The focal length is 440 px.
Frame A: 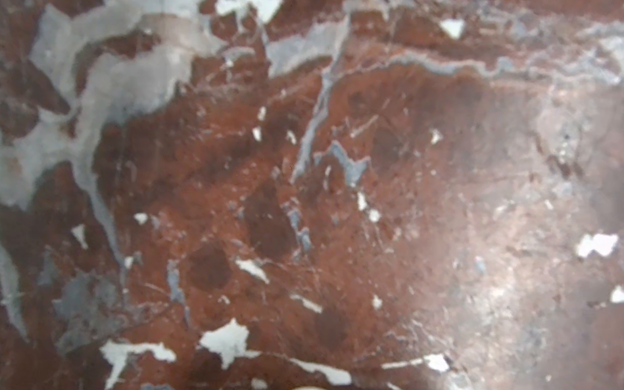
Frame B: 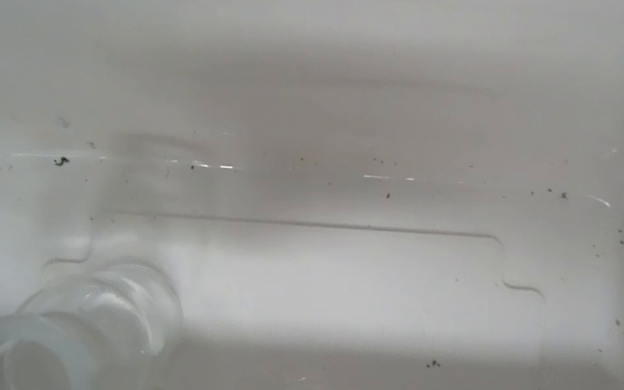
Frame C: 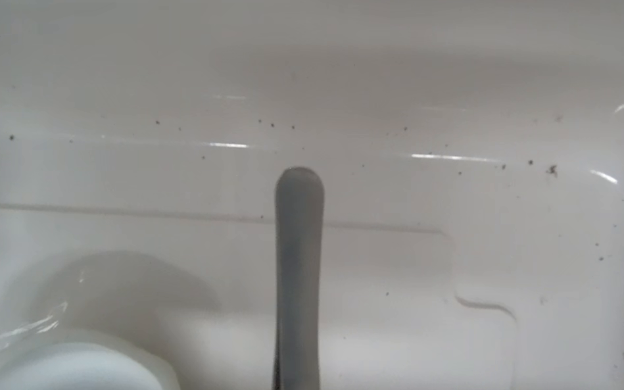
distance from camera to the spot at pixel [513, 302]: 13.1 cm.
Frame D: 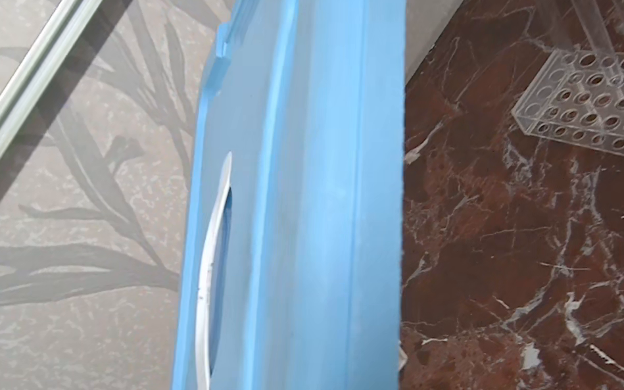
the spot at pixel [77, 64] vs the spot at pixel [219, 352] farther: The spot at pixel [77, 64].
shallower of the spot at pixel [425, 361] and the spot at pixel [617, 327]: The spot at pixel [617, 327].
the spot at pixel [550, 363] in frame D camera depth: 34.4 cm.
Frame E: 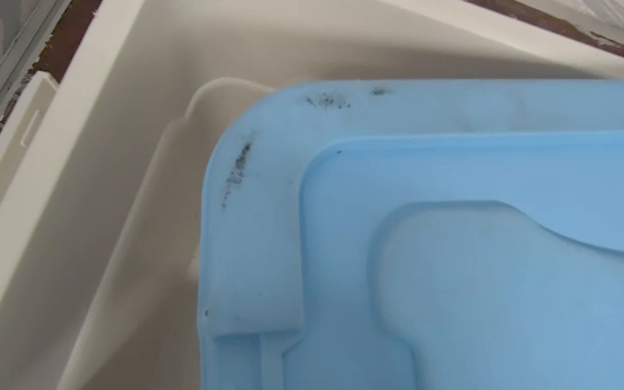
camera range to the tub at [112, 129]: 16.1 cm.
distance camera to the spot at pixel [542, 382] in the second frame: 18.9 cm.
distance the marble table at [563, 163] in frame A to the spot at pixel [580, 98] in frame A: 1.2 cm.
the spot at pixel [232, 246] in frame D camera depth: 14.8 cm.
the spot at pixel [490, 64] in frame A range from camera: 9.4 cm.
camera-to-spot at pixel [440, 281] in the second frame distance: 18.9 cm.
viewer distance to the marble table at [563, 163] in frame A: 9.5 cm.
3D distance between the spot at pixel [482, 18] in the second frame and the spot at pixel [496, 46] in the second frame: 1.2 cm.
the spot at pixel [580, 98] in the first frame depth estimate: 9.4 cm.
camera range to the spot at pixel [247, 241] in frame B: 18.5 cm.
